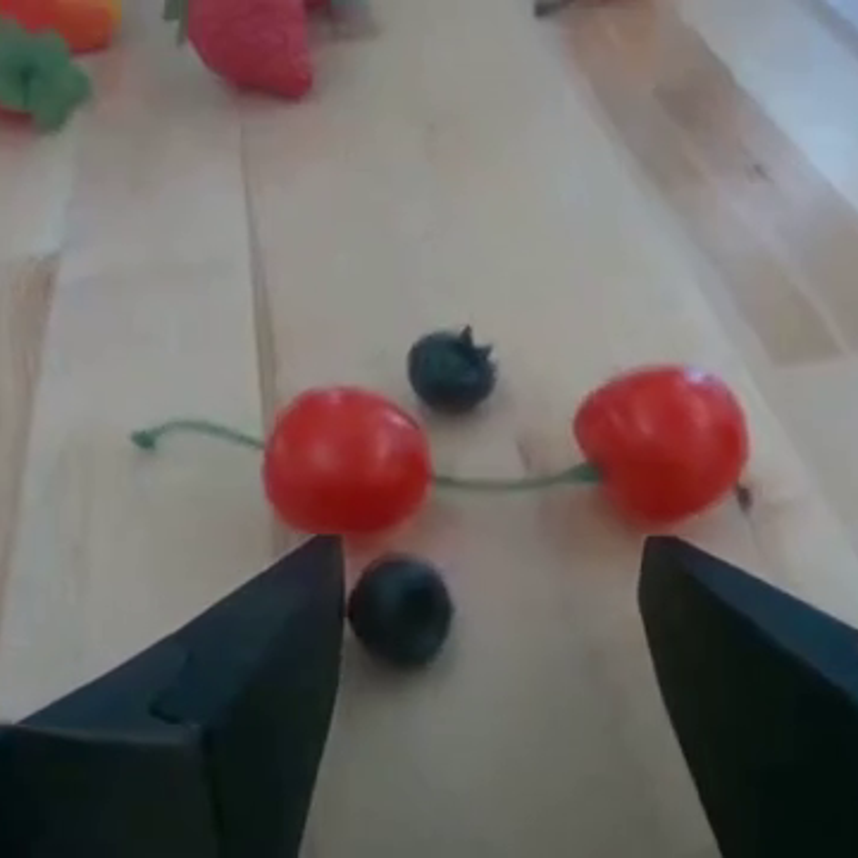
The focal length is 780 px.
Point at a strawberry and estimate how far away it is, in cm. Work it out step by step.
Location: (270, 56)
Endpoints: (194, 50), (308, 50)
Span in pixels = 308 - 194 = 114 px
Real span ≈ 3.0 cm
Distance = focal length * real span / span in pixels = 780 * 3.0 / 114 = 20.5 cm
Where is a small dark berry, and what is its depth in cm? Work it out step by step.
Location: (401, 604)
Endpoints: (400, 556), (400, 666)
Span in pixels = 666 - 556 = 110 px
Real span ≈ 1.6 cm
Distance = focal length * real span / span in pixels = 780 * 1.6 / 110 = 11.3 cm
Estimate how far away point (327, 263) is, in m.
0.17
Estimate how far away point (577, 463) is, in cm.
13.3
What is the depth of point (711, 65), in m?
0.21
